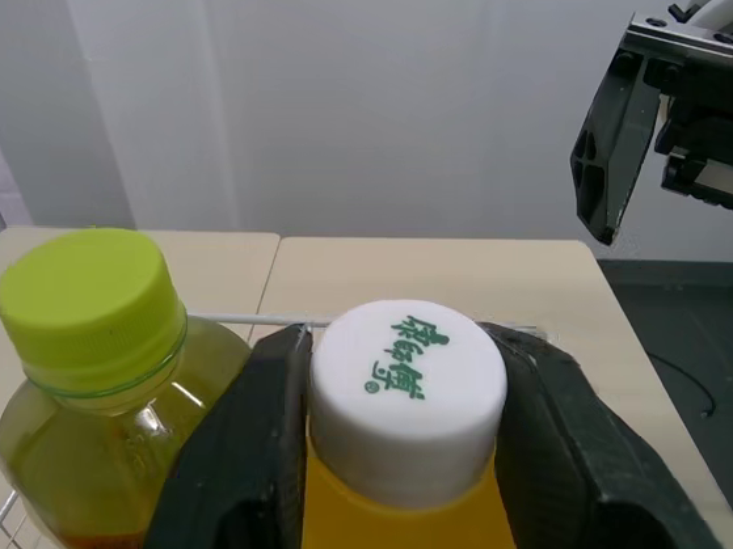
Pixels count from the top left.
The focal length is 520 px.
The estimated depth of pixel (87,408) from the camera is 0.10 meters.
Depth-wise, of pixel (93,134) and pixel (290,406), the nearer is pixel (290,406).
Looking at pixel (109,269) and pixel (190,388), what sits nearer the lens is pixel (109,269).
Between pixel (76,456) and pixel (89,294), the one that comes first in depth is pixel (89,294).
